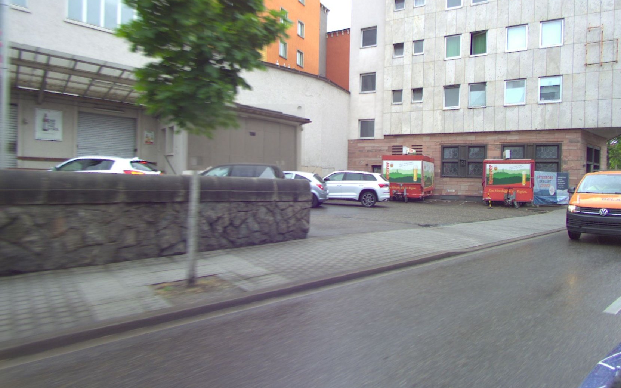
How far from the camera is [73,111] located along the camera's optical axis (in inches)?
641

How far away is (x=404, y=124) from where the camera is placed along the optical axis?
26428 millimetres

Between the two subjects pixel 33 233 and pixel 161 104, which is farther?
pixel 33 233

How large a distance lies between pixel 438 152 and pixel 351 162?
6.55 meters

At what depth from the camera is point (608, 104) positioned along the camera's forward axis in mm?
20833

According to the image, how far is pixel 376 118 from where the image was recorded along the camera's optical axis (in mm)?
27720

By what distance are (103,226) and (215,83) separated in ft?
10.1

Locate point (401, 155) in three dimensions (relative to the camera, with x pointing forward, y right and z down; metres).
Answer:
(22.47, 5.56, -2.26)

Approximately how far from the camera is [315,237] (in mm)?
8481

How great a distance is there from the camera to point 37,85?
14.9 meters

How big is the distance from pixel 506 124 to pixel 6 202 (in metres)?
25.1

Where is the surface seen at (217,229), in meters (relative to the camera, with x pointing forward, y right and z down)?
(7.04, -1.75, 0.63)

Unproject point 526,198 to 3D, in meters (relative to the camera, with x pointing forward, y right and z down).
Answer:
(19.91, 11.62, 0.24)

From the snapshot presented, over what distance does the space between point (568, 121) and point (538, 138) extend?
1764 millimetres

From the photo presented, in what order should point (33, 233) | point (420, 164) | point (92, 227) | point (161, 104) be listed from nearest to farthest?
point (161, 104) < point (33, 233) < point (92, 227) < point (420, 164)

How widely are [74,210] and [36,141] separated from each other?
1300cm

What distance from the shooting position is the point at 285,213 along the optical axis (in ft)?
26.4

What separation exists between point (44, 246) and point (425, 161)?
2008 centimetres

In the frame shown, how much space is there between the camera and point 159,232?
6.37m

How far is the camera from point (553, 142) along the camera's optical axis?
884 inches

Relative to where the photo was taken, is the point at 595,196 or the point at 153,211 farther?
the point at 595,196

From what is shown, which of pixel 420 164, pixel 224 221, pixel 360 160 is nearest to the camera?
pixel 224 221
